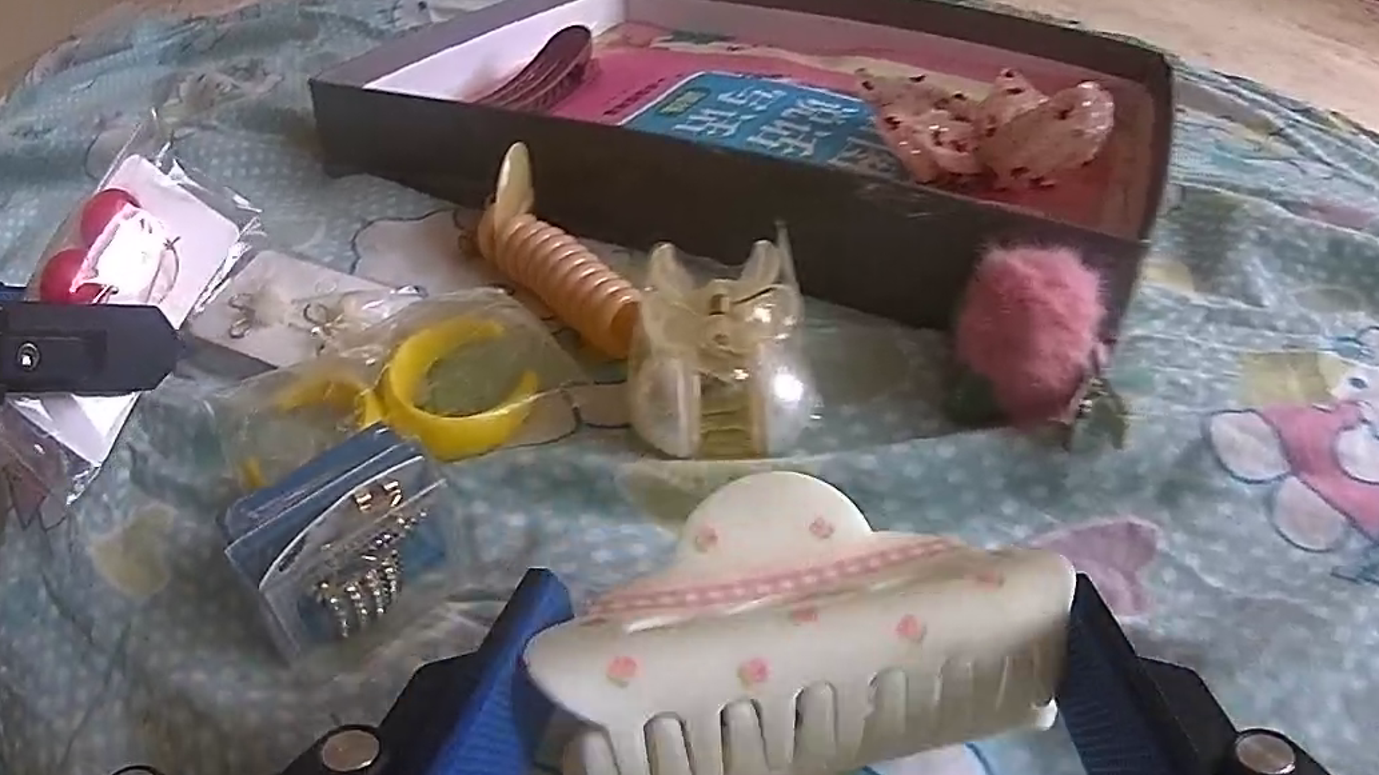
Is the breadth of the pink fuzzy clip smaller than 0.02 meters?
(A) Yes (B) No
Answer:
B
Compare the box with the pink fuzzy clip: which one is closer to the camera?
(A) the box (B) the pink fuzzy clip
Answer:
B
